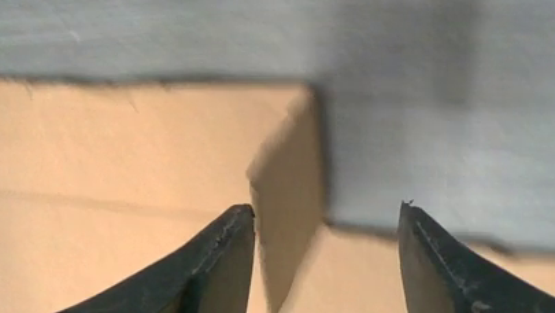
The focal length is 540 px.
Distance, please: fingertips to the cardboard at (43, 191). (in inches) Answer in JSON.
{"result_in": 6.8}

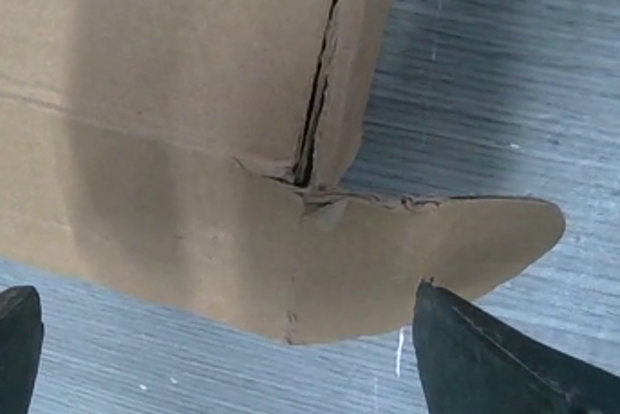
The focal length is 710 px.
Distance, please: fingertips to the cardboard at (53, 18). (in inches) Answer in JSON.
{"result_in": 2.6}

